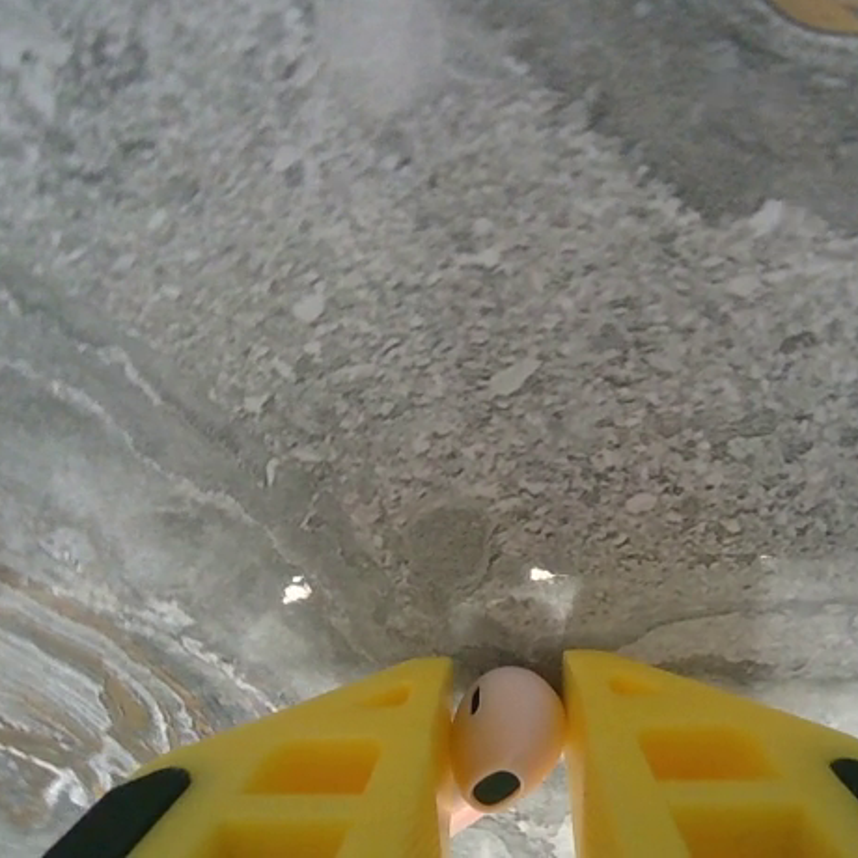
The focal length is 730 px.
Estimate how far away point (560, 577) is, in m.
0.087
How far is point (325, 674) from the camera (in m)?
0.098
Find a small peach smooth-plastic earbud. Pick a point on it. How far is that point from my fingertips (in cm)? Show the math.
Where the fingertips would meet: at (508, 686), depth ≈ 9.3 cm
Small peach smooth-plastic earbud: at (508, 722), depth ≈ 8.6 cm
Forward = object depth − fingertip depth = 8.6 − 9.3 = -0.7 cm
Right of the fingertips ≈ 0.0 cm
Down from the fingertips ≈ 0.2 cm
Straight-line distance = √(forward² + right² + down²) = √((-0.7)² + 0.0² + 0.2²) = 0.7 cm
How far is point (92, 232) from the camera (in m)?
0.077
